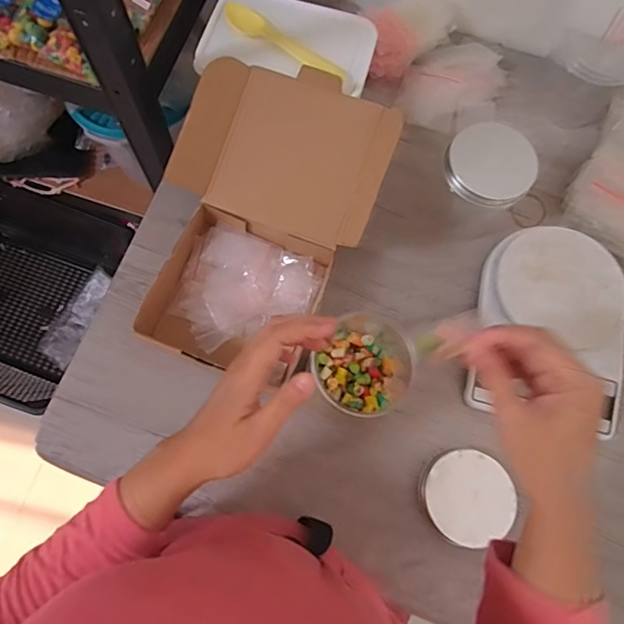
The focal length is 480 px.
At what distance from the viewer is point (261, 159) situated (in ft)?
1.71

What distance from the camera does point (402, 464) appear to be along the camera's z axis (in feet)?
1.73

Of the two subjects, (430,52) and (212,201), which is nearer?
(212,201)

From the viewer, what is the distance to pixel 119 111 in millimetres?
530

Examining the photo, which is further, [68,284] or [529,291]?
[68,284]

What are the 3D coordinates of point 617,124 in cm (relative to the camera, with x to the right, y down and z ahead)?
(35.7, -22.1, 58.0)

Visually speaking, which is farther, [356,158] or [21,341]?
[21,341]

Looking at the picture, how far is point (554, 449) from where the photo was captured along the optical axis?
1.011 feet

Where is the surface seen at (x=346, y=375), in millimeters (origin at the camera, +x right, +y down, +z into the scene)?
(35, 65, 508)

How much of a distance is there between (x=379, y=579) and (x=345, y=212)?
1.216 feet

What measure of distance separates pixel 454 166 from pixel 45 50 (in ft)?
1.52

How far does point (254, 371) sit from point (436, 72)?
1.647ft

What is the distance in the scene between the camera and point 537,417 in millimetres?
310

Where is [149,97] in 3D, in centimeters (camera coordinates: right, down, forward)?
(-19.7, -26.0, 55.4)

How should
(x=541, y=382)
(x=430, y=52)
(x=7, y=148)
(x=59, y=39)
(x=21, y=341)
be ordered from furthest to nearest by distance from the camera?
(x=21, y=341), (x=7, y=148), (x=430, y=52), (x=59, y=39), (x=541, y=382)

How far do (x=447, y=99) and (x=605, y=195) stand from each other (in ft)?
0.71

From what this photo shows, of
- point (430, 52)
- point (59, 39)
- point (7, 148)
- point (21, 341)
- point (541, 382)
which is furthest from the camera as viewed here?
point (21, 341)

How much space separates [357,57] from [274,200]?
18.9cm

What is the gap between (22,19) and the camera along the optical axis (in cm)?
49.7

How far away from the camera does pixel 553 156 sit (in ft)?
2.06

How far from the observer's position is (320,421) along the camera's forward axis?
0.52 m

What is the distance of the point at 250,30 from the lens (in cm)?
51.7

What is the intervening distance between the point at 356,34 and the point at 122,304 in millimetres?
413
